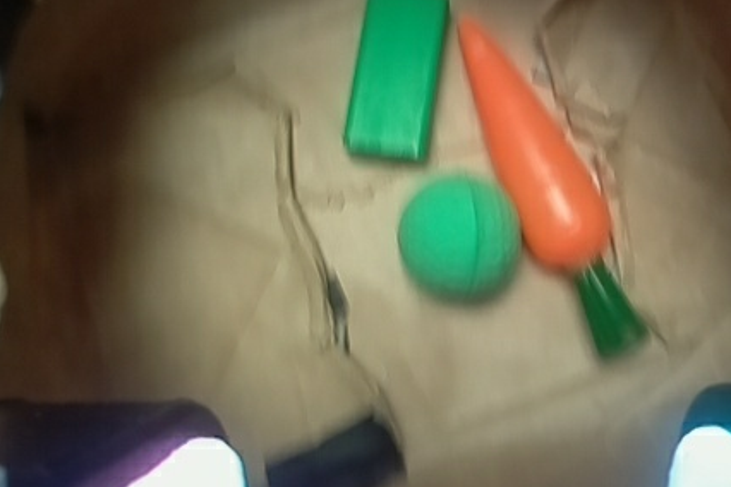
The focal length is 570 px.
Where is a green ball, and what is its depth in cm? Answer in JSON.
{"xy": [460, 225], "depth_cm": 17.4}
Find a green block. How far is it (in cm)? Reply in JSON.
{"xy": [388, 122], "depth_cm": 19.6}
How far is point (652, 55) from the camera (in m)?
0.204
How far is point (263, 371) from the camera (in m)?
0.195
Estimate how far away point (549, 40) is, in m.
0.206
